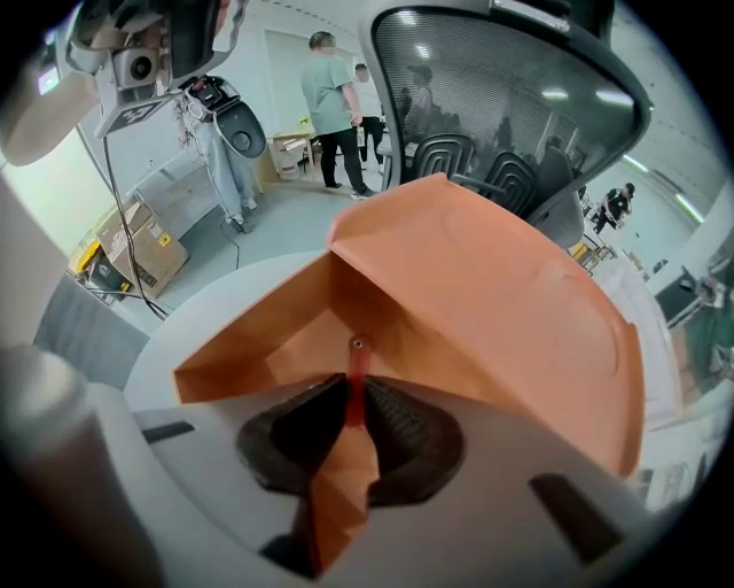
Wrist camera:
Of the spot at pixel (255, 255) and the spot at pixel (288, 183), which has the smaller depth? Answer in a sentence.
Between the spot at pixel (255, 255) and the spot at pixel (288, 183), the one that comes first in depth is the spot at pixel (255, 255).
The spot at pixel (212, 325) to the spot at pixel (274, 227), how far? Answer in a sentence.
The vector from the spot at pixel (212, 325) to the spot at pixel (274, 227) has a length of 178 cm.
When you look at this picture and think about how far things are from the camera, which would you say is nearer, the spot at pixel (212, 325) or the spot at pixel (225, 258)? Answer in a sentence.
Of the spot at pixel (212, 325) and the spot at pixel (225, 258), the lower depth value goes to the spot at pixel (212, 325).
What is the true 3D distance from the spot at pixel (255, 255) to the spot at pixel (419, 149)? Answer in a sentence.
Taking depth into account, the spot at pixel (255, 255) and the spot at pixel (419, 149) are 155 cm apart.
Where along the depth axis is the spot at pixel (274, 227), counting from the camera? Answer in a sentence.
The distance between the camera and the spot at pixel (274, 227) comes out to 159 cm.
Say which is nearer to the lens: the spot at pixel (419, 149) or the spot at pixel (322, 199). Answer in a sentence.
Of the spot at pixel (419, 149) and the spot at pixel (322, 199), nearest the camera position is the spot at pixel (419, 149).
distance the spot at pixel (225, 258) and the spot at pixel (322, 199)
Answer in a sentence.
Going straight from the spot at pixel (225, 258) to the spot at pixel (322, 199) covers 123 cm.
